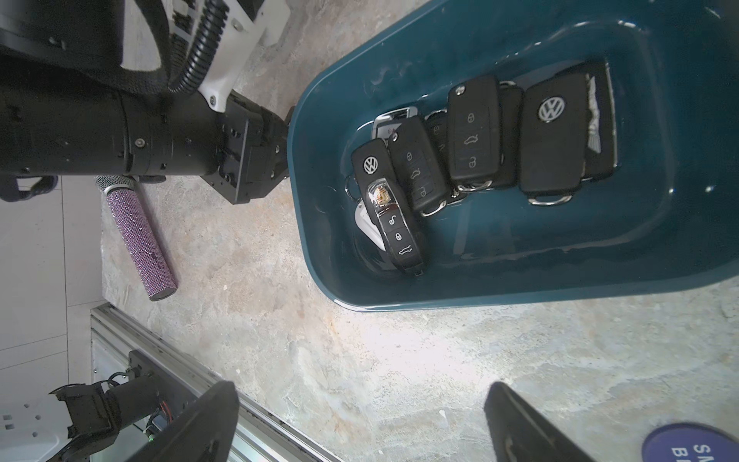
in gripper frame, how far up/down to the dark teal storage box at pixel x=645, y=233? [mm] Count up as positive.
21

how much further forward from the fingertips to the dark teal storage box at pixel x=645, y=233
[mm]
82

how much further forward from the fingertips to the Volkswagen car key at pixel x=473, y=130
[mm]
127

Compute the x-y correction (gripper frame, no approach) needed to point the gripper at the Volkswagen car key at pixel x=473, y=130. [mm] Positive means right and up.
76, 72

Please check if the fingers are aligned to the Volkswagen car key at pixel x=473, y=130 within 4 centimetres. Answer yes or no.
no

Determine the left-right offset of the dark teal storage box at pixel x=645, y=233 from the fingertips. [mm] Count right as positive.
173

